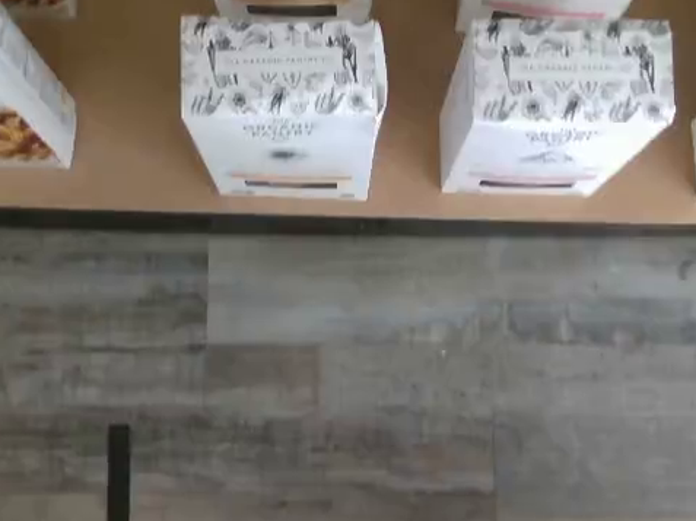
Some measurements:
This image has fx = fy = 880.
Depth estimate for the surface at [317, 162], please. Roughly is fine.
~62cm

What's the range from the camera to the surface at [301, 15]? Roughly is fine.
~70cm

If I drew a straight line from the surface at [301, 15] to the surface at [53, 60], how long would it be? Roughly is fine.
~21cm

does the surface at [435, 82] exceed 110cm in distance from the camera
no

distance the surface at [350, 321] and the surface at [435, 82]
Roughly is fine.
~21cm

